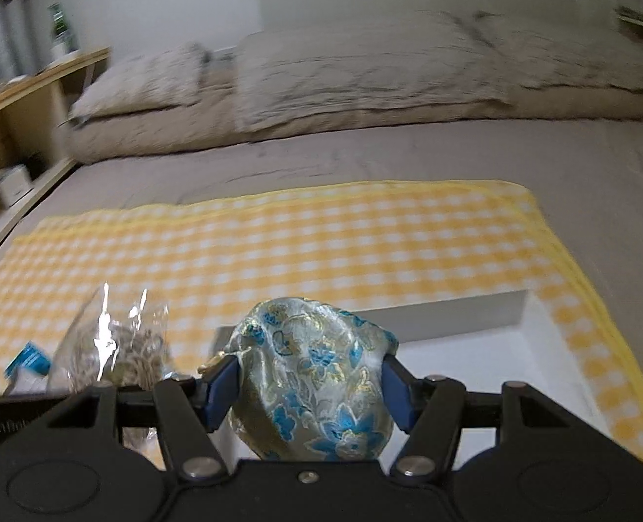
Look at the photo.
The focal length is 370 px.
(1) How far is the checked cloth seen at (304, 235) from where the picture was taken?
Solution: 0.530 meters.
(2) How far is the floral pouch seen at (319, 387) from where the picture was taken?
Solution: 0.125 meters.
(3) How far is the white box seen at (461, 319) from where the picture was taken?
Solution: 0.348 meters.
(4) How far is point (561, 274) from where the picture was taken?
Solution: 0.411 meters.
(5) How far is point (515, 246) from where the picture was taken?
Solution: 0.464 meters.
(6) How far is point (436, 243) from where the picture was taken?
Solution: 0.487 meters.
